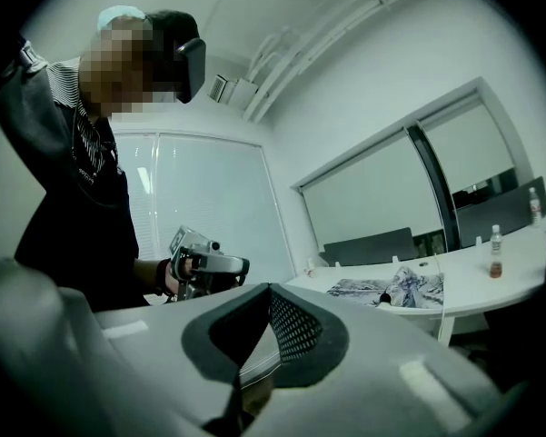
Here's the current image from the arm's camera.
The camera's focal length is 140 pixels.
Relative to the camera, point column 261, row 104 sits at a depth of 150 cm.
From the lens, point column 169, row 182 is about 93 cm away.
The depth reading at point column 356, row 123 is 93 cm.
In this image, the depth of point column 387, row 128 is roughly 77 cm.
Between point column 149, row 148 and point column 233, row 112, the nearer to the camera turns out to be point column 149, row 148.
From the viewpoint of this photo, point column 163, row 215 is 86 cm away.
